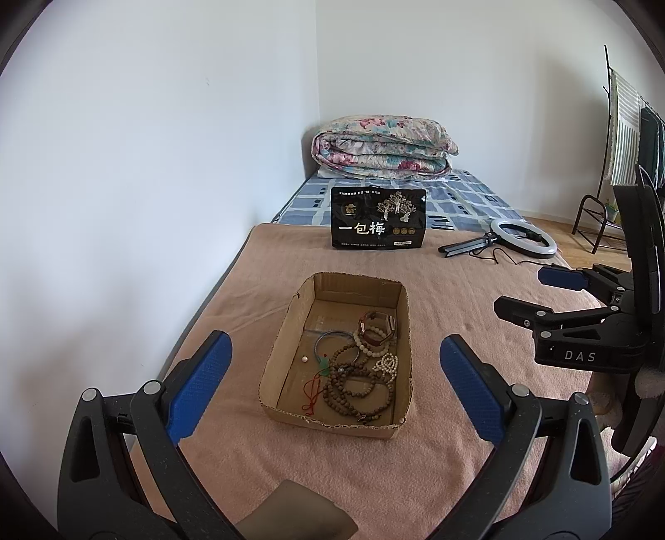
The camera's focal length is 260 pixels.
[request] What is the true 3D distance from pixel (298, 190) to the shallow cardboard box at (291, 332)? Measure in centimetres.
[reply] approx. 88.9 centimeters
[request] Find the distance between pixel (501, 87) and the camera. Measure in centimetres.
[reply] approx. 117.5 centimeters
[request] Which is nearer to us in this shot, the leather strap at (378, 326) or the folded floral quilt at (382, 148)?
[reply] the leather strap
[request] Length of the straight line joining pixel (213, 229) and the folded floral quilt at (382, 148)? Measure in centimetres.
[reply] approx. 95.0 centimeters
